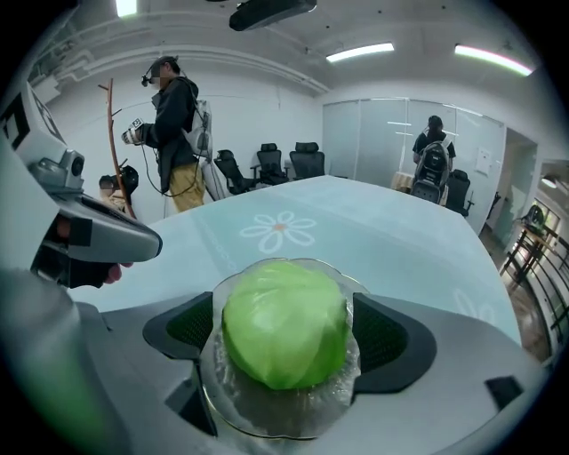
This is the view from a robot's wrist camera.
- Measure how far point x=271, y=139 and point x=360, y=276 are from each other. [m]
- 3.056 m
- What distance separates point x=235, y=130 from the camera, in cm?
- 203.2 cm
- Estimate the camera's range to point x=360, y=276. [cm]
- 16.1 cm
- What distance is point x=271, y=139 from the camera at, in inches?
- 99.4 in
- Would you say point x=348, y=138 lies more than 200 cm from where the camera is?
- Yep
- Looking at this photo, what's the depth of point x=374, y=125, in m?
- 2.229 m
